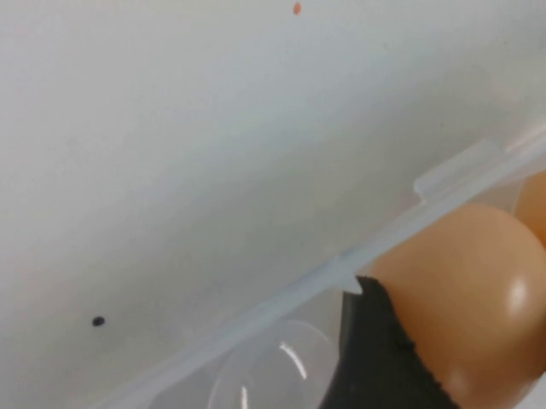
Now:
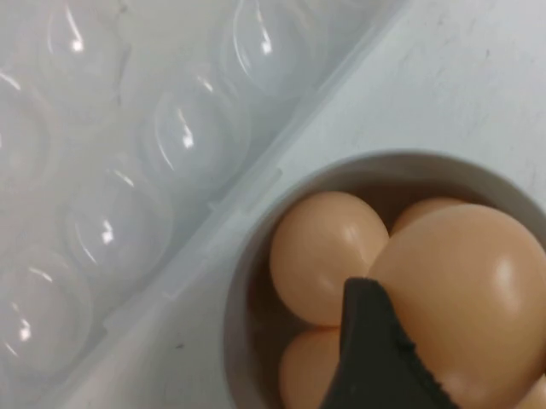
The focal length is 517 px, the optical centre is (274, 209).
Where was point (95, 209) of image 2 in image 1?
out of view
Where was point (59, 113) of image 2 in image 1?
out of view
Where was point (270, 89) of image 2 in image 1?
out of view
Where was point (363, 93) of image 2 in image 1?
out of view
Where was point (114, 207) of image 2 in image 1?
out of view
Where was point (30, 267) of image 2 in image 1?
out of view
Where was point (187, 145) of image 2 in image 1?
out of view
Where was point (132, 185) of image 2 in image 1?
out of view
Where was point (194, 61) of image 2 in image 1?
out of view
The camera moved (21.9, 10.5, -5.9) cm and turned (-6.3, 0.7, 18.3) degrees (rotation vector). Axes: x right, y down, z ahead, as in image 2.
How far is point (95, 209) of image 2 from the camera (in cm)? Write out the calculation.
In image 1: out of view, so can't triangulate
Depth by eye ≈ 21.3 cm
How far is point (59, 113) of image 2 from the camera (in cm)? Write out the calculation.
In image 1: out of view, so can't triangulate
Depth by eye ≈ 21.3 cm
